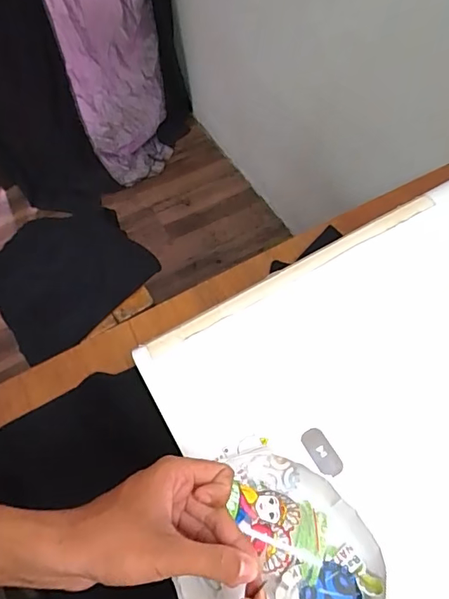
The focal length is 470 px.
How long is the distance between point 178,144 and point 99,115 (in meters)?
0.343

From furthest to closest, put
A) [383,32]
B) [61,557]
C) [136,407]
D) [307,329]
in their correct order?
1. [383,32]
2. [136,407]
3. [307,329]
4. [61,557]

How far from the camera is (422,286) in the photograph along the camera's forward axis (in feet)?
1.937

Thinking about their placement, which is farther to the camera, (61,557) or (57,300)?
(57,300)

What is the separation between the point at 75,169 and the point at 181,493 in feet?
5.731

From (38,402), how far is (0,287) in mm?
551

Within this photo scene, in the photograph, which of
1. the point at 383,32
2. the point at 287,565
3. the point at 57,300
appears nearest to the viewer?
the point at 287,565

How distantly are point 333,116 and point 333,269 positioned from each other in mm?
1478

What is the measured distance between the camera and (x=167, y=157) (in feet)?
6.609

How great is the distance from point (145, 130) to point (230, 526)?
6.266 ft

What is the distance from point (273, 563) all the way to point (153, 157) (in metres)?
1.824

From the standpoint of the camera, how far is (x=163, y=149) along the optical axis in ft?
6.648

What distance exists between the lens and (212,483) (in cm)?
34.9

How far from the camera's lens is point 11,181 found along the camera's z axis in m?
1.923

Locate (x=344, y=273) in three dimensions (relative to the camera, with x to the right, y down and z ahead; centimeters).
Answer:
(14.7, -3.2, 58.1)

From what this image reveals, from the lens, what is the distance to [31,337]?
3.518ft

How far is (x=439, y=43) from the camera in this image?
154.2 cm

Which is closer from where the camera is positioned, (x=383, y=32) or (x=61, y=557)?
(x=61, y=557)

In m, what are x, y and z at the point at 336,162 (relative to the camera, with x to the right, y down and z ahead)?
(0.481, -0.590, 2.029)

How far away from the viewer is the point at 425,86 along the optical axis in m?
1.714

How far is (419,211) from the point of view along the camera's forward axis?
0.605m

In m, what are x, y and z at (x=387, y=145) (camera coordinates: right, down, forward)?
(0.669, -0.632, 1.941)

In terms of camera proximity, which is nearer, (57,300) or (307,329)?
(307,329)
